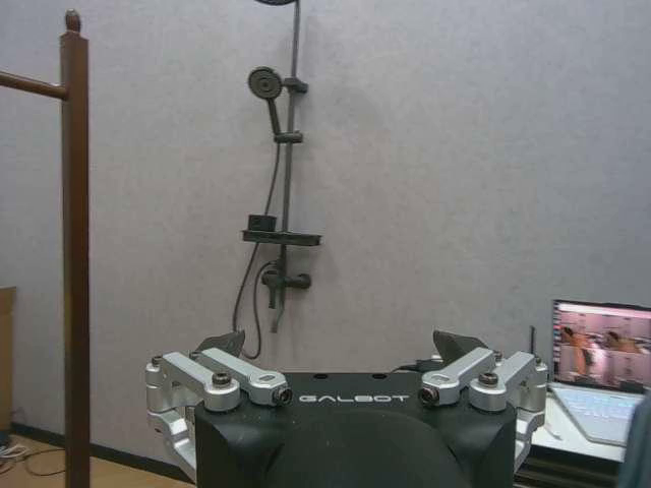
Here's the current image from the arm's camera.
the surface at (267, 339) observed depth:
5.3 feet.
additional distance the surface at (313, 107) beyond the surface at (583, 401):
1.6 feet.
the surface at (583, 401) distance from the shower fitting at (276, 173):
4.0 feet.
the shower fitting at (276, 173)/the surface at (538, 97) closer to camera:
The surface at (538, 97).
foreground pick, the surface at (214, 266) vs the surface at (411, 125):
The surface at (411, 125).
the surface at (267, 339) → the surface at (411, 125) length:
3.2 feet.
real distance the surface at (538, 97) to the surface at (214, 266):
4.4 feet.
